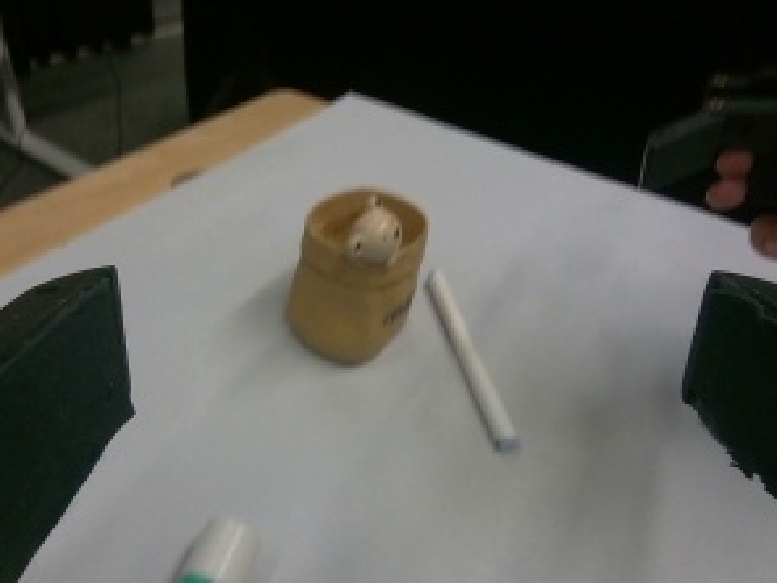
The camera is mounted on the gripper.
In three-dimensional space, how far apart are the white stick at pixel (471, 355) and the small wooden cup at pixel (358, 279)? Approximately 0.093 m.
Does the small wooden cup measure less than 0.03 m from side to side? Reply YES or NO. NO
Say the depth of the small wooden cup. 0.310 m, roughly.
